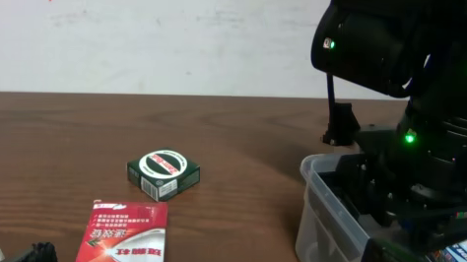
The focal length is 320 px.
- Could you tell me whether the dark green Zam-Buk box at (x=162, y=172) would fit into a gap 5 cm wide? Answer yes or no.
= no
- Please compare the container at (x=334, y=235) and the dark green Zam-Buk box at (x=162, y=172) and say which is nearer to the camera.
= container
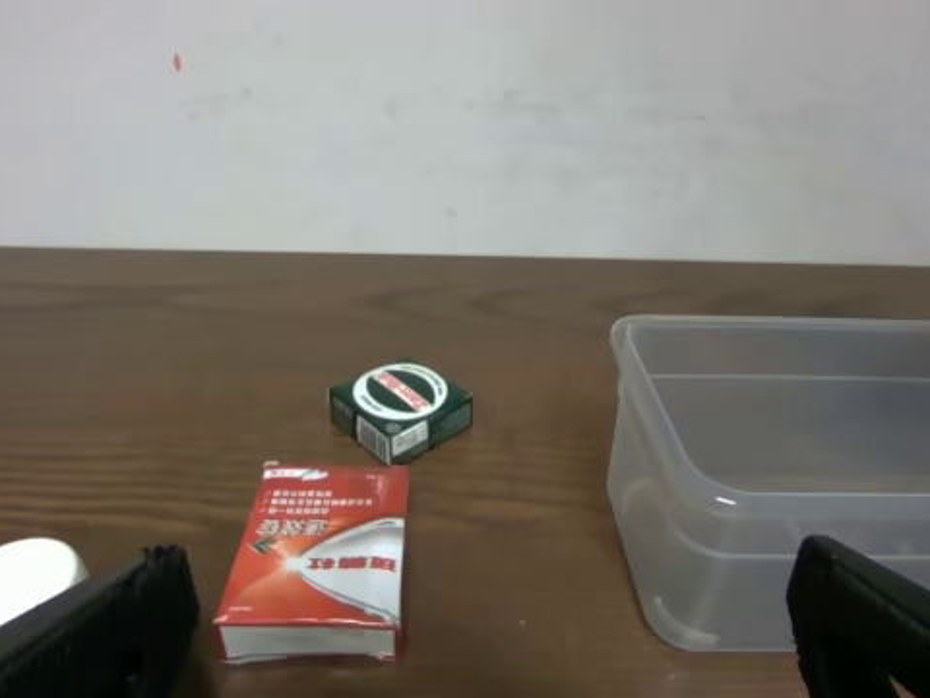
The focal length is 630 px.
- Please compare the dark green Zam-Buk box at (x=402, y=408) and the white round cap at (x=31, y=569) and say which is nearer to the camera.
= white round cap
